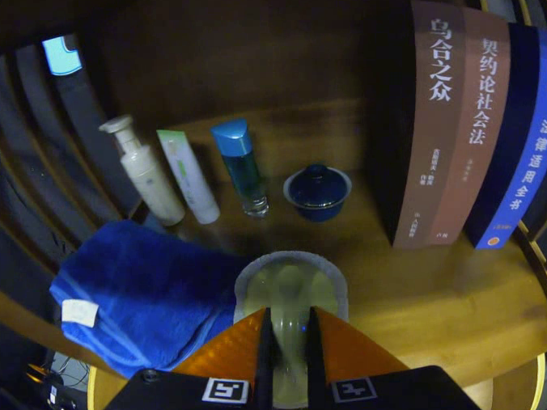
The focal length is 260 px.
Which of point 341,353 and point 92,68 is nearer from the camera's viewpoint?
point 341,353

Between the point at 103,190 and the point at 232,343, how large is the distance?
33.2cm

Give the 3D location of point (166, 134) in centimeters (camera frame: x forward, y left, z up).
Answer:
(27.3, 12.2, 9.1)

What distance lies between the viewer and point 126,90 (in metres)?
0.32

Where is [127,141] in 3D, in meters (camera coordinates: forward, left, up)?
(0.279, 0.179, 0.088)

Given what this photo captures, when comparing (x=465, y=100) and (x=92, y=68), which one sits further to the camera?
(x=92, y=68)

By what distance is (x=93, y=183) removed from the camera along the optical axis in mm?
310

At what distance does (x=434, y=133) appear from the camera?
0.16m

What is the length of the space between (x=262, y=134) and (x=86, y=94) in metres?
0.29

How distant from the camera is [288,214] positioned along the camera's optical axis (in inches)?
13.03

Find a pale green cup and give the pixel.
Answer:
[290,293]

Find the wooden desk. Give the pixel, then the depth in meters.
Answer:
[456,308], 0.185 meters

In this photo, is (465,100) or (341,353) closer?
(341,353)

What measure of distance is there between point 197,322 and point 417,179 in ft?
0.73

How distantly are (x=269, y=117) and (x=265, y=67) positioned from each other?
0.262ft

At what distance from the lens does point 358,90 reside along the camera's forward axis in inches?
11.57

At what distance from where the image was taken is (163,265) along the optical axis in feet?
0.73

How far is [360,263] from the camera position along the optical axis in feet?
0.83

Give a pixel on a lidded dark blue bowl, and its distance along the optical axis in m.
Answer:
(317,192), 0.277 m

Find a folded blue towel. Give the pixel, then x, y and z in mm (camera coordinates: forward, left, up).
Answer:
[140, 293], at (201, 119, -88)

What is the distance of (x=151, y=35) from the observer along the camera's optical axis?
0.25 m
